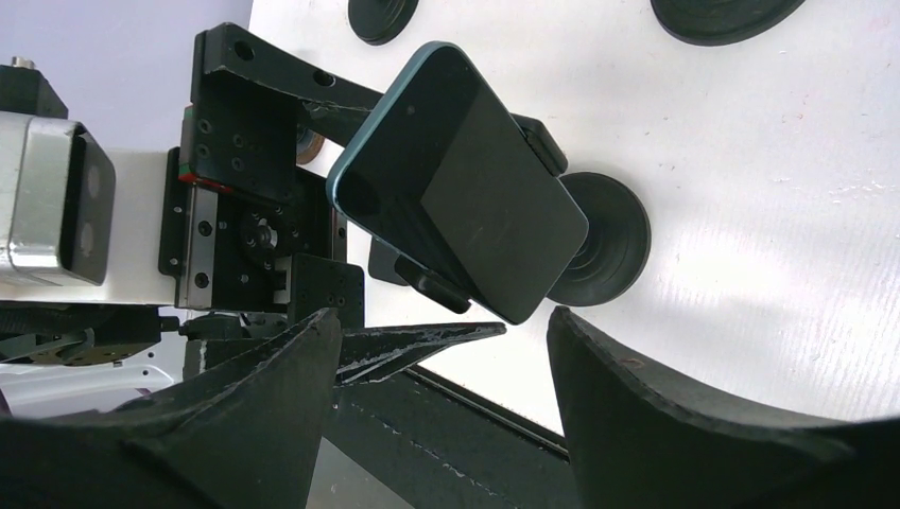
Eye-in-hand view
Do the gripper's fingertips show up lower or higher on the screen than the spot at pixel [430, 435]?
higher
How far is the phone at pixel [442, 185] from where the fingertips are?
55 mm
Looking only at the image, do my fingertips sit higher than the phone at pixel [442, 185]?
no
